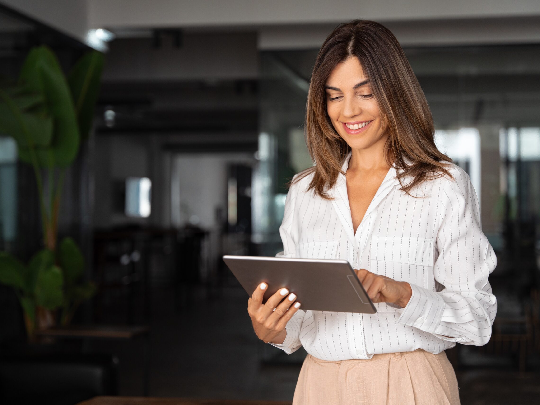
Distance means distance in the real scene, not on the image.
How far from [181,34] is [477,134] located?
8.32 ft

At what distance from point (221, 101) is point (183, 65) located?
1.97 metres

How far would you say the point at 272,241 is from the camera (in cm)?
471

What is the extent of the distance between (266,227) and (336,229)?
349 cm

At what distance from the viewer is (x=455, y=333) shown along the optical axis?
3.50ft

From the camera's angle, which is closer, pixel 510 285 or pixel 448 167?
pixel 448 167

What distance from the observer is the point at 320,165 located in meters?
1.34

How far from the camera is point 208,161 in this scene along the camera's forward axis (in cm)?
1366

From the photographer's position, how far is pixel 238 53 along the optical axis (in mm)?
6059

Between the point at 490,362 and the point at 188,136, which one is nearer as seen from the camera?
the point at 490,362

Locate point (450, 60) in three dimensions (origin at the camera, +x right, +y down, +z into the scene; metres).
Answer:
(1.45, -1.15, 4.53)

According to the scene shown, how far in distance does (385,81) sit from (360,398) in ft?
2.09

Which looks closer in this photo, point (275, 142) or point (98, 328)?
point (98, 328)

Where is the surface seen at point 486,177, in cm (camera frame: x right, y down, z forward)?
(176, -20, 457)

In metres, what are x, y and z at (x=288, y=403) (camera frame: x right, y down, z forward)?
(0.06, 0.71, 1.99)

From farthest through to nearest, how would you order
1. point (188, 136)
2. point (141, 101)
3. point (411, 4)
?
point (188, 136) > point (141, 101) > point (411, 4)

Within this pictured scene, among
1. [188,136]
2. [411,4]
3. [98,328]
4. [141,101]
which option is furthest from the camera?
[188,136]

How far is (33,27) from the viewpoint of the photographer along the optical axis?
12.4 ft

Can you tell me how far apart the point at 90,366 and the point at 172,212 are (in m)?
9.79

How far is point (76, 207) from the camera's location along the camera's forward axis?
14.4 feet

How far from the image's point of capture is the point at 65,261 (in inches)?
138

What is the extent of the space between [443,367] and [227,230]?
12402mm

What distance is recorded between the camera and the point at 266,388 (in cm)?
403
